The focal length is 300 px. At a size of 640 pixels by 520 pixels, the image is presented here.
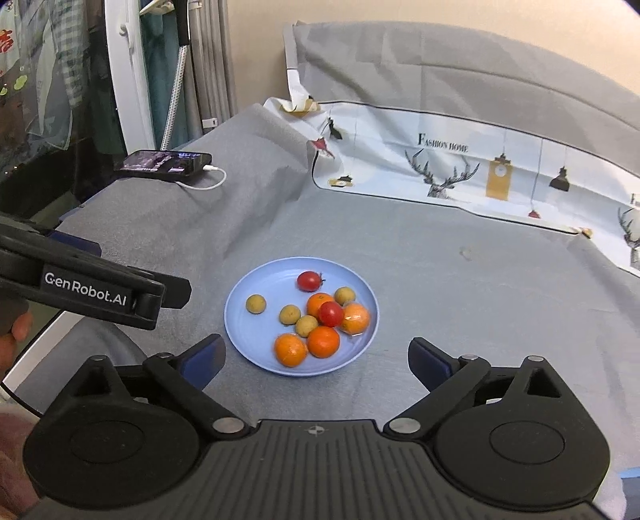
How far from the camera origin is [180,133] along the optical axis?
2.762 feet

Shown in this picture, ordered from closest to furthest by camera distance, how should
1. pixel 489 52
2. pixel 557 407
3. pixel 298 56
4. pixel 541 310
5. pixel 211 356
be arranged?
1. pixel 557 407
2. pixel 211 356
3. pixel 541 310
4. pixel 489 52
5. pixel 298 56

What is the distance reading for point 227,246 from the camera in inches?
17.40

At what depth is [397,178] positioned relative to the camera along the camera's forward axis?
70.3 centimetres

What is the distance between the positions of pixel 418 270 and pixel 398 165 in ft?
1.15

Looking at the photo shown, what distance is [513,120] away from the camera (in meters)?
0.52

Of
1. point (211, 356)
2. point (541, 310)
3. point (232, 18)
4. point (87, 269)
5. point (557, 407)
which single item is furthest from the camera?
point (232, 18)

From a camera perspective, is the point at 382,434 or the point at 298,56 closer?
the point at 382,434

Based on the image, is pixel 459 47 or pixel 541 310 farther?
pixel 459 47

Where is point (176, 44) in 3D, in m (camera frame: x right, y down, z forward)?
(-0.425, -0.674, 0.635)

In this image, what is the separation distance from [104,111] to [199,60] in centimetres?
77.5

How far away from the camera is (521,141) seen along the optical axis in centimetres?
53.5

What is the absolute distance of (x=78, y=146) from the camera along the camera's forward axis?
1.00 metres

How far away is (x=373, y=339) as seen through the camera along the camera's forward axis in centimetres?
33.9

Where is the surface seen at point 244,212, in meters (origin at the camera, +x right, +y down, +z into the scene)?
(-0.118, -0.091, 0.468)

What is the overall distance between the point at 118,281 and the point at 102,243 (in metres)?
0.26

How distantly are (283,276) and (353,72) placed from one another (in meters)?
0.55

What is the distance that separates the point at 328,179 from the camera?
2.325ft

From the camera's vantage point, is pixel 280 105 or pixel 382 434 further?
pixel 280 105

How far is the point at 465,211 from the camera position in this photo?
0.59 m

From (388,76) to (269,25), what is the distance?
0.53 meters

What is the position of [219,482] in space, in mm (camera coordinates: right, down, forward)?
(-17, 36, 40)

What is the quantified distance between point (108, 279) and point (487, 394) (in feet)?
0.45
